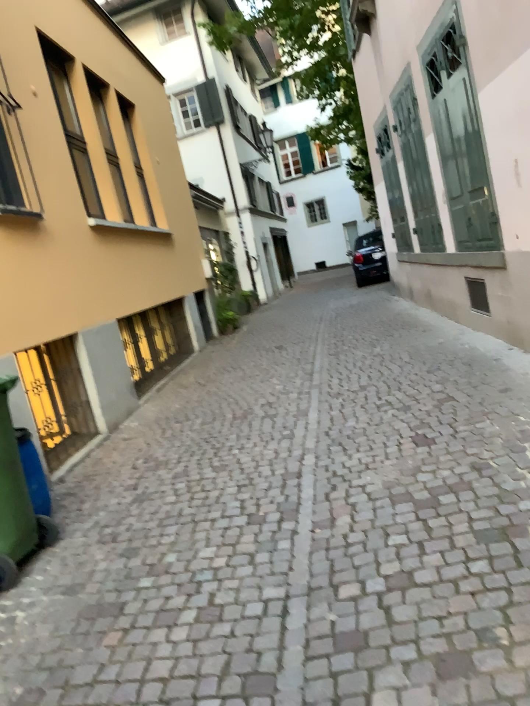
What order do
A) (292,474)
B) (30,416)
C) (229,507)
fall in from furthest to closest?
(30,416) > (292,474) > (229,507)

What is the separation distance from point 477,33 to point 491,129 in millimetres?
691

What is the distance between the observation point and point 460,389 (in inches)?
178

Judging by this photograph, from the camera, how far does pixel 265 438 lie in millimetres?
4492

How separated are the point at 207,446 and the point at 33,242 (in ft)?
7.17

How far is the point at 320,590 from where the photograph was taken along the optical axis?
7.78ft

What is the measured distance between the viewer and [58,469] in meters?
4.77

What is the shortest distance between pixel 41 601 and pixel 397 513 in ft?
5.62

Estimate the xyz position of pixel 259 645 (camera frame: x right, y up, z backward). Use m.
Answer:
(-0.02, -1.08, -2.12)

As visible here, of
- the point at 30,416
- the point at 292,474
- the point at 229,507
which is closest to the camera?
the point at 229,507

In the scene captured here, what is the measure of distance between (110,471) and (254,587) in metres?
2.23

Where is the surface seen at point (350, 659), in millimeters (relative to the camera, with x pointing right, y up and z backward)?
(287, -1037, -1946)

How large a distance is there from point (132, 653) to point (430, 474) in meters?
1.74

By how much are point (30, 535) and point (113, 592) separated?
751 millimetres

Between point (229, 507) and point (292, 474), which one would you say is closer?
point (229, 507)

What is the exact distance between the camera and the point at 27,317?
461 centimetres

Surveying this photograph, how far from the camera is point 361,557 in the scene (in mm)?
2537

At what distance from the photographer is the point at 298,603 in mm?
2312

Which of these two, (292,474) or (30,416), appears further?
(30,416)

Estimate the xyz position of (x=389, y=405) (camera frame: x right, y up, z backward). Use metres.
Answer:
(0.97, -0.47, -4.57)

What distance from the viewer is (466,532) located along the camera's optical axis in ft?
8.20

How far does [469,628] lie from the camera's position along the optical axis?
1.93 metres
